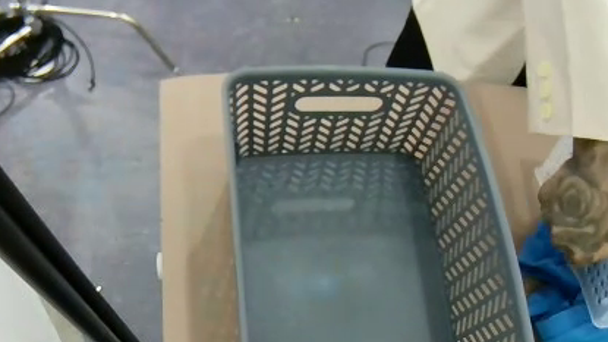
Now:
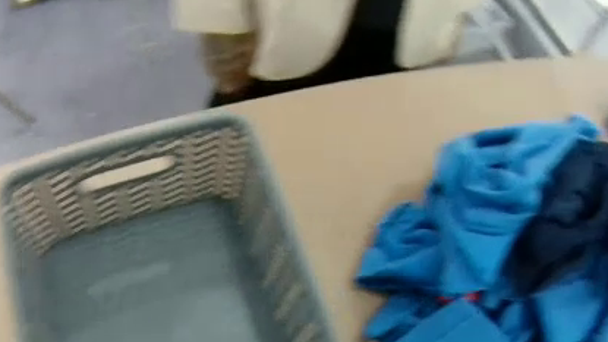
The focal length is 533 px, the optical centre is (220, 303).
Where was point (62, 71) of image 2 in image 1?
[209, 26]
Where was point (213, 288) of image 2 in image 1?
[389, 235]
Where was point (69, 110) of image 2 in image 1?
[210, 65]
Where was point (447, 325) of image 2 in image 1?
[594, 318]
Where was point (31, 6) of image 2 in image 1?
out of view
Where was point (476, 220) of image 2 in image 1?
out of view
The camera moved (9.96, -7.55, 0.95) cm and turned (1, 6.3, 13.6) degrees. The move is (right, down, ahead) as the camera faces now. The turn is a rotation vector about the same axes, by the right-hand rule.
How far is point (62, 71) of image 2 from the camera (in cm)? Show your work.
Match in image 1: (209, 26)
Lens distortion: too large to triangulate
Estimated depth ≈ 164.7 cm
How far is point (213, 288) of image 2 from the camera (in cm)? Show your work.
Match in image 1: (389, 235)
Lens distortion: too large to triangulate
Estimated depth ≈ 51.6 cm
